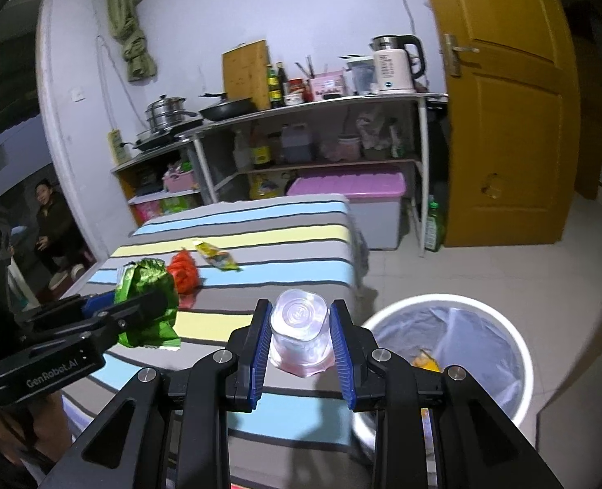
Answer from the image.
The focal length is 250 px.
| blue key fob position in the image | No blue key fob in this image. |
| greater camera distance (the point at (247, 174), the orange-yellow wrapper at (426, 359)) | The point at (247, 174). |
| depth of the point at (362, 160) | 1.18 metres. |
